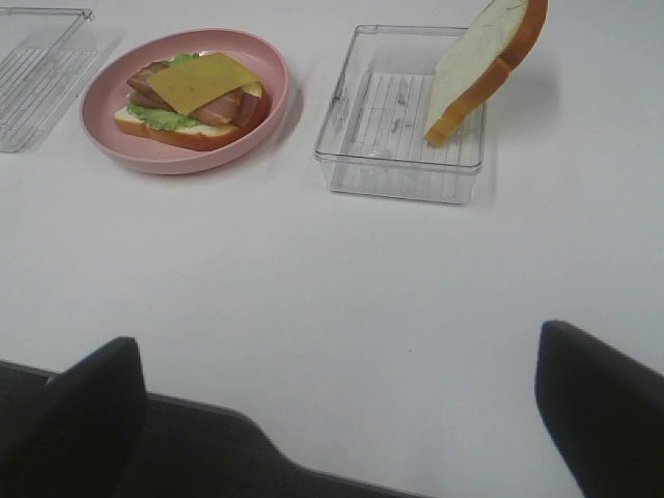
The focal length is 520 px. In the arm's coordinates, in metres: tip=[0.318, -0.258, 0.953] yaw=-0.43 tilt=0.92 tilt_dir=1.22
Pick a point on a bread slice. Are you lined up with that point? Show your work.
Bread slice: at (503, 33)
Spot straight below the gripper: (362, 478)
Offset right in the picture ≈ 0.120 m
Offset up in the picture ≈ 0.299 m
Picture right, in the arm's axes = (cos(yaw), sin(yaw)) = (cos(-0.43), sin(-0.43)) = (0.909, -0.417)
Picture up, in the arm's axes = (-sin(yaw), cos(yaw)) = (0.417, 0.909)
Move = offset right × picture right + offset up × picture up = 0.120 × (0.909, -0.417) + 0.299 × (0.417, 0.909) = (0.234, 0.222) m
Target = tip + move = (0.318, -0.258) + (0.234, 0.222) = (0.552, -0.036) m
Distance to move = √(0.234² + 0.222²) = 0.323 m
Lined up (within 0.02 m)? 0.323 ≥ 0.02, so no
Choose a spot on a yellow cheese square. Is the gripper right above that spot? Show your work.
Yellow cheese square: at (188, 85)
Spot straight below the gripper: (362, 478)
Offset right in the picture ≈ -0.155 m
Offset up in the picture ≈ 0.344 m
Picture right, in the arm's axes = (cos(yaw), sin(yaw)) = (cos(-0.43), sin(-0.43)) = (0.909, -0.417)
Picture up, in the arm's axes = (-sin(yaw), cos(yaw)) = (0.417, 0.909)
Move = offset right × picture right + offset up × picture up = -0.155 × (0.909, -0.417) + 0.344 × (0.417, 0.909) = (0.003, 0.377) m
Target = tip + move = (0.318, -0.258) + (0.003, 0.377) = (0.321, 0.119) m
Distance to move = √(0.003² + 0.377²) = 0.377 m
Lined up (within 0.02 m)? 0.377 ≥ 0.02, so no
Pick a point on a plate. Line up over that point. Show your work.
Plate: at (141, 155)
Spot straight below the gripper: (362, 478)
Offset right in the picture ≈ -0.200 m
Offset up in the picture ≈ 0.282 m
Picture right, in the arm's axes = (cos(yaw), sin(yaw)) = (cos(-0.43), sin(-0.43)) = (0.909, -0.417)
Picture up, in the arm's axes = (-sin(yaw), cos(yaw)) = (0.417, 0.909)
Move = offset right × picture right + offset up × picture up = -0.200 × (0.909, -0.417) + 0.282 × (0.417, 0.909) = (-0.064, 0.340) m
Target = tip + move = (0.318, -0.258) + (-0.064, 0.340) = (0.254, 0.082) m
Distance to move = √((-0.064)² + 0.340²) = 0.346 m
Lined up already (within 0.02 m)? 0.346 ≥ 0.02, so no
